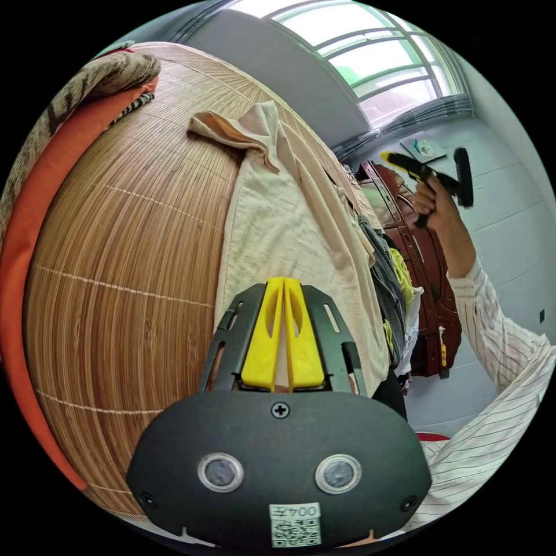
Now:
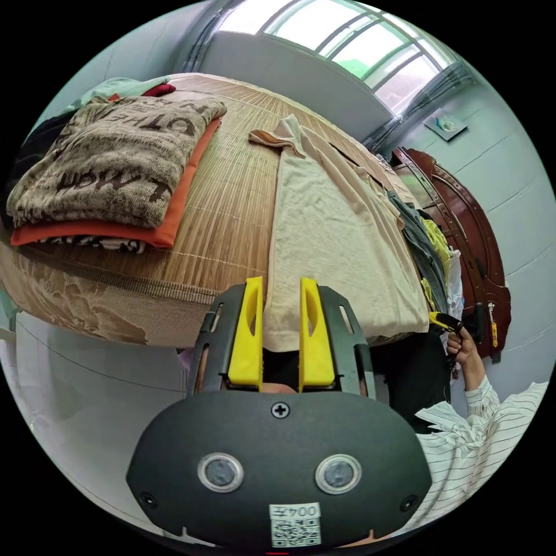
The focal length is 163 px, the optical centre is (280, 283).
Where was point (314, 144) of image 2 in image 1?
[294, 150]
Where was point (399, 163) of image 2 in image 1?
[366, 177]
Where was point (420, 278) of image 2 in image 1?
[383, 320]
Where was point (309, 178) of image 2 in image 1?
[283, 217]
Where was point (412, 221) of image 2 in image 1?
[382, 255]
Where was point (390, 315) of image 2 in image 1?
hidden
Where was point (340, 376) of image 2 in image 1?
on the gripper
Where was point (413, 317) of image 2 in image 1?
[379, 381]
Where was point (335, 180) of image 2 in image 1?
[315, 214]
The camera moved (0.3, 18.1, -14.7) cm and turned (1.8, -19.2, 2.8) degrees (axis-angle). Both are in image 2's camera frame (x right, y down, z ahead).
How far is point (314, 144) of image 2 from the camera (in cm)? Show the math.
In image 1: (294, 150)
Lens distortion: too large to triangulate
Depth: about 49.6 cm
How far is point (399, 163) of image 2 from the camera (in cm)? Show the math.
In image 1: (366, 177)
Lens distortion: too large to triangulate
Depth: about 148.9 cm
